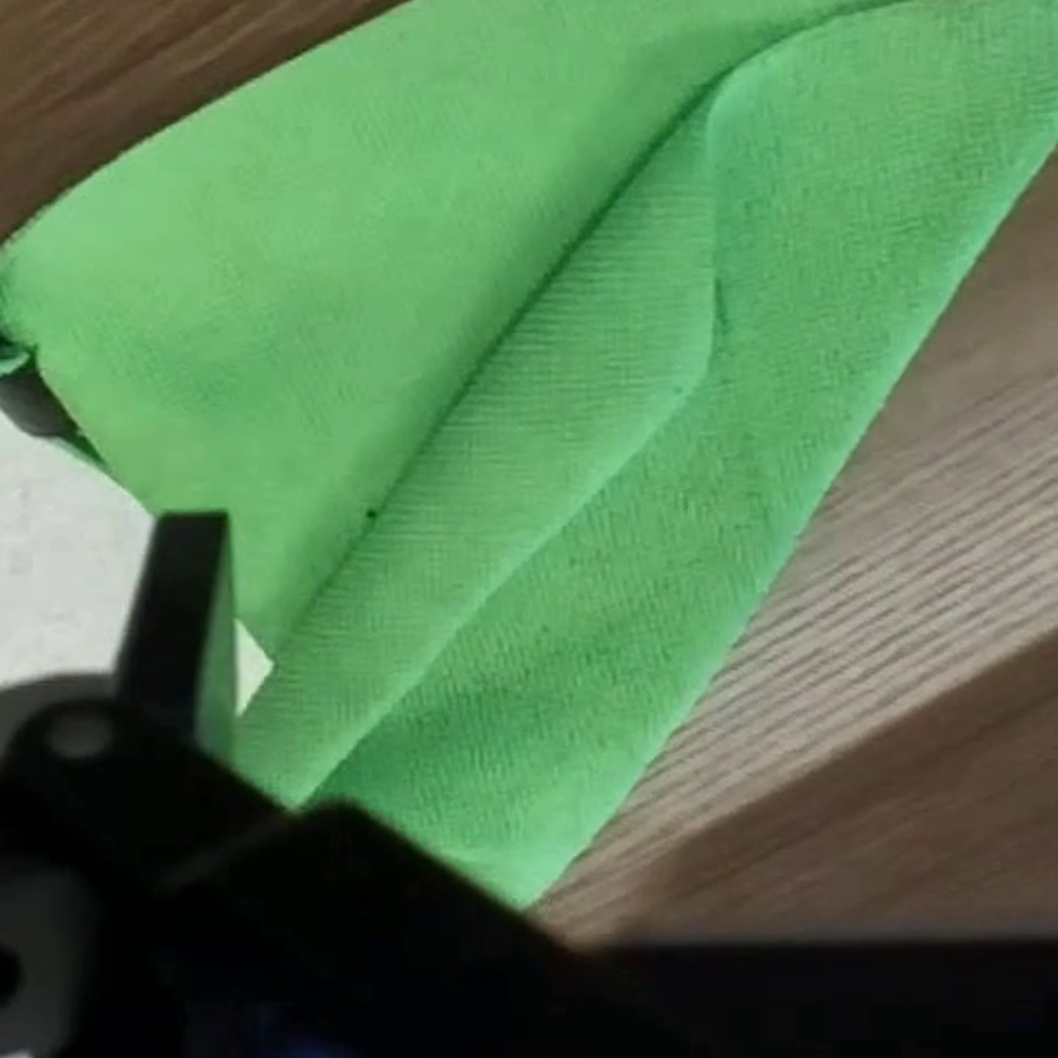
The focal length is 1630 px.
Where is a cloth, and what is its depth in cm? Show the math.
Location: (480, 309)
Opposite edges: (261, 78), (843, 460)
Span in the image = sqrt((843 - 261)**2 + (460 - 78)**2) = 696 px
Actual span ~ 14.2 cm
Depth = focal length * actual span / span in the image = 1630 * 14.2 / 696 = 33.3 cm
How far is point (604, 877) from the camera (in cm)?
40.9
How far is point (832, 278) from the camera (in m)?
0.327
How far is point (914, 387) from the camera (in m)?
0.354
